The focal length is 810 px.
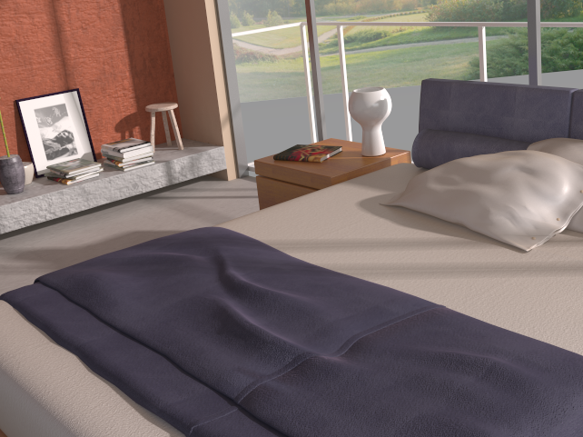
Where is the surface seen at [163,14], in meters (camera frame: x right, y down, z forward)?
(-0.98, -1.57, 6.18)

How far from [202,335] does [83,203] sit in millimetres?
3364

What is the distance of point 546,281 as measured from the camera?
96.9 inches

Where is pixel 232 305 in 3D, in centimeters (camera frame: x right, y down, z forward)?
(-17, 26, 242)

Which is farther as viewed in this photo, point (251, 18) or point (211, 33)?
point (251, 18)

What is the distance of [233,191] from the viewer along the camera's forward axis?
19.2ft

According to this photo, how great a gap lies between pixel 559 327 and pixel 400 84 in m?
21.1

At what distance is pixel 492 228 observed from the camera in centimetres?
283

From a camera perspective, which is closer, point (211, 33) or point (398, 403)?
point (398, 403)

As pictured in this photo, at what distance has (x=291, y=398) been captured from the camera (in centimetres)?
193

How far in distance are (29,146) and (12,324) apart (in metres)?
3.29

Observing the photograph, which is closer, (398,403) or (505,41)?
(398,403)

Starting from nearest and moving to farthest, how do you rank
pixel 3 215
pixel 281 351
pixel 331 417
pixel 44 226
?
pixel 331 417 → pixel 281 351 → pixel 3 215 → pixel 44 226

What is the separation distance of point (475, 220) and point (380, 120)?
1286mm

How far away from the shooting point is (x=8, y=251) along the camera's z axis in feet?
16.7

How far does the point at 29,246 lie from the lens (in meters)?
5.14

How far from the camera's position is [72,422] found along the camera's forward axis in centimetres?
201

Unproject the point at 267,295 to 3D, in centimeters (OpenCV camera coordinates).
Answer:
(-7, 23, 245)

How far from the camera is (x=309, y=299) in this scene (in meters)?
2.44

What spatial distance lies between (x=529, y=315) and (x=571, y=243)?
0.59 meters

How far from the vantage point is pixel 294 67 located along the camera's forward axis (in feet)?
74.4

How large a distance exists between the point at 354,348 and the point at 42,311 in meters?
1.09

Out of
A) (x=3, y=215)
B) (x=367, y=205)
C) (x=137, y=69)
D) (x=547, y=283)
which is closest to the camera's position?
(x=547, y=283)
